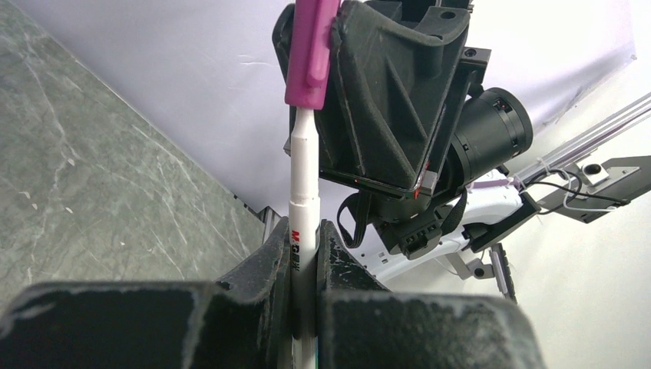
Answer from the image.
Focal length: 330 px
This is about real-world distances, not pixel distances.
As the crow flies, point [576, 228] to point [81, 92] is 55.4 inches.
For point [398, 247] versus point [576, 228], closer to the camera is point [398, 247].
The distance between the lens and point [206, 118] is 25.6 inches.
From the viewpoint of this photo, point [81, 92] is 19.6 inches away.
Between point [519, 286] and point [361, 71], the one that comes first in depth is point [361, 71].
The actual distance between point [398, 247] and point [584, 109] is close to 30.8 inches.
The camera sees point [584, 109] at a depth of 30.9 inches.
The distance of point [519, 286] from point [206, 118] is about 48.7 inches.
